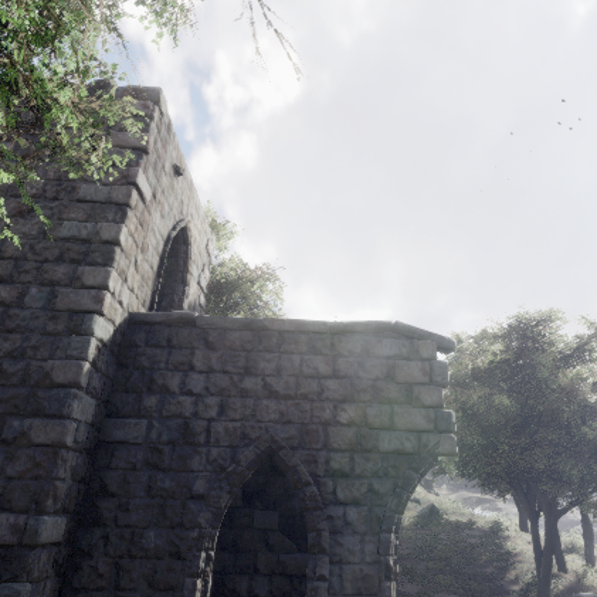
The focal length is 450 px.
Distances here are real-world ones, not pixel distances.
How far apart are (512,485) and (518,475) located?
805 millimetres

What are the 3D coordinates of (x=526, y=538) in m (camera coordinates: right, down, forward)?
(12.48, 13.06, 23.58)

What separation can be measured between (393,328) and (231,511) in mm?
5372

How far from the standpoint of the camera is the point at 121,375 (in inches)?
329

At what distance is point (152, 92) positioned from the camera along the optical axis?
960 centimetres

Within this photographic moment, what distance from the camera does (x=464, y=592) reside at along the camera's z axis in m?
16.5

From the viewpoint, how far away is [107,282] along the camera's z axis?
7787 millimetres

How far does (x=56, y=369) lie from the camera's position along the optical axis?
7.19 m

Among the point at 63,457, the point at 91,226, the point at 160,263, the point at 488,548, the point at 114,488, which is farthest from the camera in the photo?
the point at 488,548

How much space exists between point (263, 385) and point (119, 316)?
2803 mm

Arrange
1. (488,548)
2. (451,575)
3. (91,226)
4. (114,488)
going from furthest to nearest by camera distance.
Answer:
1. (488,548)
2. (451,575)
3. (91,226)
4. (114,488)

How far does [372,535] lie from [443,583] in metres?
13.1

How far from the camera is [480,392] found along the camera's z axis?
563 inches

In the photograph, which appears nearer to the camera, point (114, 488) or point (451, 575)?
point (114, 488)

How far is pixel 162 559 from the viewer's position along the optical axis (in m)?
7.14

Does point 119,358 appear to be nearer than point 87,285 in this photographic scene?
No

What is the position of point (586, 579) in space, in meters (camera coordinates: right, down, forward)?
(10.68, 10.41, 15.82)

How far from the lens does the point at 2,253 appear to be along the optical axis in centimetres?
812

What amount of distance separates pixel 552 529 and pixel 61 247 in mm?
16644

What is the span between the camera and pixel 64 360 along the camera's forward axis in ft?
23.9

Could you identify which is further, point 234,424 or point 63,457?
point 234,424

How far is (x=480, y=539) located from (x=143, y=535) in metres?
21.3

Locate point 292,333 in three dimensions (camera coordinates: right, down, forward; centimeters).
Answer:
(-6, 67, 857)
